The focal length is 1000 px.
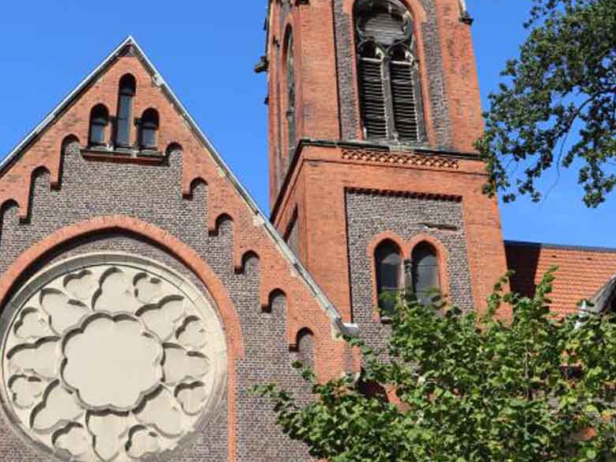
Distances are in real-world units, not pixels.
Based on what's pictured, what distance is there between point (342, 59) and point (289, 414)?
39.6ft

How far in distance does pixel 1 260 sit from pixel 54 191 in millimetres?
1696

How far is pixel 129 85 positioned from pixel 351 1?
744 centimetres

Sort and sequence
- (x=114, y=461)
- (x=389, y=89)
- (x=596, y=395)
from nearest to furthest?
(x=596, y=395) < (x=114, y=461) < (x=389, y=89)

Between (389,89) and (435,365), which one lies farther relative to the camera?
(389,89)

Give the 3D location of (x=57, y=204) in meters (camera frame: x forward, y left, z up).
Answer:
(18.38, 4.58, 0.48)

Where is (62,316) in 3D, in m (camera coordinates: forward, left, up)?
(17.61, 4.30, -1.49)

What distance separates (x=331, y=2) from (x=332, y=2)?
52mm

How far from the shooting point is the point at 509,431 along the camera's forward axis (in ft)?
40.1

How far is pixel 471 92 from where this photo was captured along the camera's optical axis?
24351mm

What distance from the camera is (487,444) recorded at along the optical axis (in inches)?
481

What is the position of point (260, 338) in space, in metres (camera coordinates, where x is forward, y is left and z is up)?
(17.85, 0.84, -1.92)

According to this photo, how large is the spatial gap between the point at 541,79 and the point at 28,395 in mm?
10956

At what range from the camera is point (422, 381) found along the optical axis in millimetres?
13530

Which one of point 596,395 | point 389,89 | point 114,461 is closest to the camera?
point 596,395

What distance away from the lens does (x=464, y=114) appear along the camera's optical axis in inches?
944

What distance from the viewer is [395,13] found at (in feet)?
84.3

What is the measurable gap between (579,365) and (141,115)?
959cm

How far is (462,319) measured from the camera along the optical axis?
570 inches

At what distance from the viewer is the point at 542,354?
520 inches

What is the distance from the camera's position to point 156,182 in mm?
19095

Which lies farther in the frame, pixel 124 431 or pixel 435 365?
pixel 124 431
